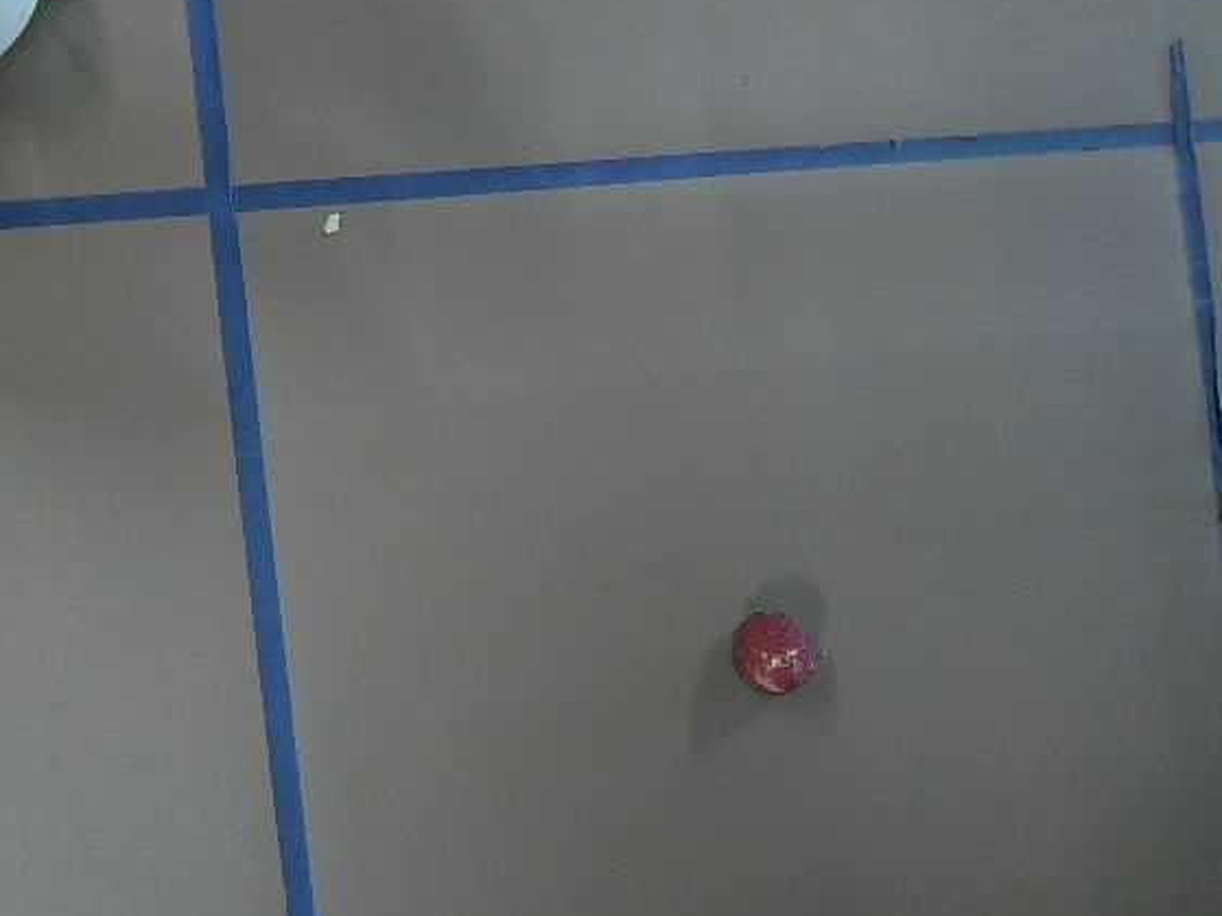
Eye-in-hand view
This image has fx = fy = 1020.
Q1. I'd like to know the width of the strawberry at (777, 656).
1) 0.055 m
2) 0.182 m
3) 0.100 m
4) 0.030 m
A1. 4

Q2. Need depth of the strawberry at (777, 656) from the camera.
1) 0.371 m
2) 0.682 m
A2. 1

